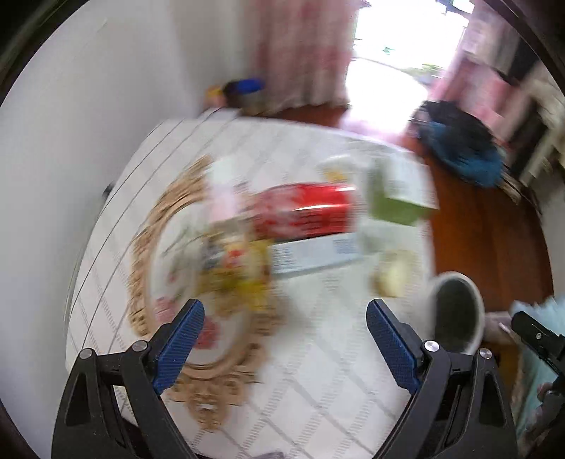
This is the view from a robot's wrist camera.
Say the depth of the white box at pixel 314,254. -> Its depth is about 23.5 centimeters.
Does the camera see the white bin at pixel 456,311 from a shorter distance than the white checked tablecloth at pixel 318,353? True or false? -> False.
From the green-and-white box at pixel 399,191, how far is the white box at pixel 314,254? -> About 13.9 centimeters, straight-line.
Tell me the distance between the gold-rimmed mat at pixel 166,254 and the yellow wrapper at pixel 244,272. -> They're about 13.0 centimeters apart.
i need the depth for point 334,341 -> Looks like 22.4 centimeters.
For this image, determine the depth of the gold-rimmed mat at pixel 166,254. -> Roughly 26.1 centimeters.
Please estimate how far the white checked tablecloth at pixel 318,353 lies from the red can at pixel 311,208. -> Around 16.3 centimeters, point to point.
